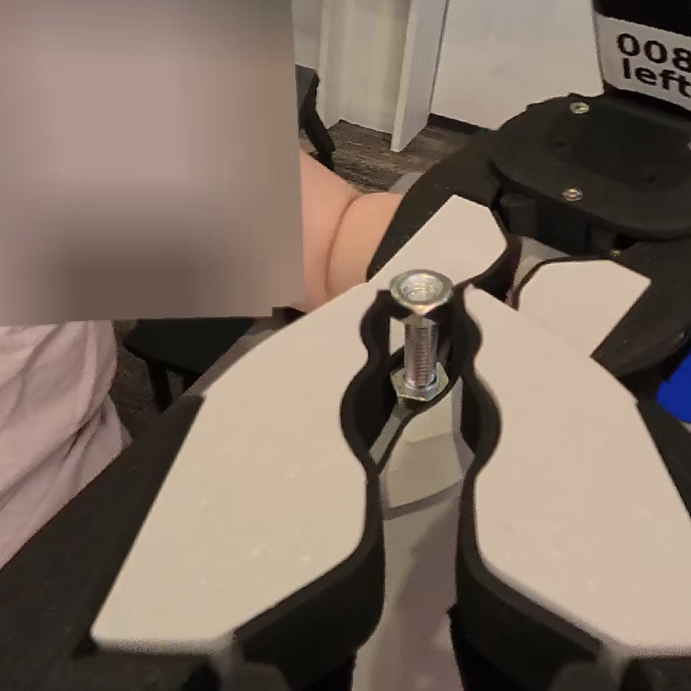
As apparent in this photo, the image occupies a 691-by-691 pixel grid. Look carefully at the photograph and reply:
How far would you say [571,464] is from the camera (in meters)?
0.080

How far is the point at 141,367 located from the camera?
153.6 centimetres

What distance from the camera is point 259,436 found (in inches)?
3.51

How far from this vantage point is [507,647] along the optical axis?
70mm

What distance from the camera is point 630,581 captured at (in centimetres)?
6.5

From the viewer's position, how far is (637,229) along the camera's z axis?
161mm

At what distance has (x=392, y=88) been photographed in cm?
274.9

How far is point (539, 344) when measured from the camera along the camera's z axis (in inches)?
4.07
